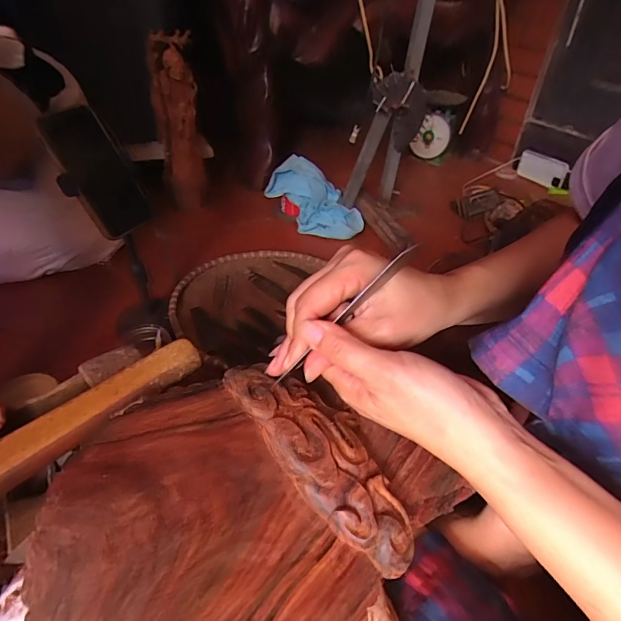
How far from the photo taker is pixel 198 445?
0.243 m

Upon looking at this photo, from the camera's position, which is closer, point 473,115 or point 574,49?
point 574,49

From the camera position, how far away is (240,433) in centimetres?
25.5

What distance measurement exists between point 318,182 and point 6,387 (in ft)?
2.302

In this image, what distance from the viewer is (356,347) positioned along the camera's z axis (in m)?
0.231

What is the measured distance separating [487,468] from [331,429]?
0.097 m

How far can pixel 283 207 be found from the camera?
102.1 centimetres

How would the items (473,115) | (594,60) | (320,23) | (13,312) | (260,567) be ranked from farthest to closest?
(473,115) → (594,60) → (320,23) → (13,312) → (260,567)

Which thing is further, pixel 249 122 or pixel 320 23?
pixel 249 122

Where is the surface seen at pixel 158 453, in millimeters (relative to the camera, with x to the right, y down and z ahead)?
(-86, 81, 233)

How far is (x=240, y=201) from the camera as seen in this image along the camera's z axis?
1084mm

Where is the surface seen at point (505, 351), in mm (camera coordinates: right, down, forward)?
(103, 22, 218)

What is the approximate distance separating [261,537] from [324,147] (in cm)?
153.0

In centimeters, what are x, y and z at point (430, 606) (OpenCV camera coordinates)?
(8.7, 21.4, 29.7)

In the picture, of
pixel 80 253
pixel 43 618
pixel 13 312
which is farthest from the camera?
pixel 80 253

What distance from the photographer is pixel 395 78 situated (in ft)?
2.621

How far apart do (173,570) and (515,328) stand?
208 mm

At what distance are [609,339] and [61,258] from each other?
34.02 inches

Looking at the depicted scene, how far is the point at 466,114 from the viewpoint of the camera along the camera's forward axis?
1268 mm

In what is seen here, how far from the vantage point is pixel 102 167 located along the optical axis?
53.8 cm

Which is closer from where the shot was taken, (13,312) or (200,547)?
(200,547)

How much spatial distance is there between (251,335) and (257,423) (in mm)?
433

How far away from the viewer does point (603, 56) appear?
1.060 metres
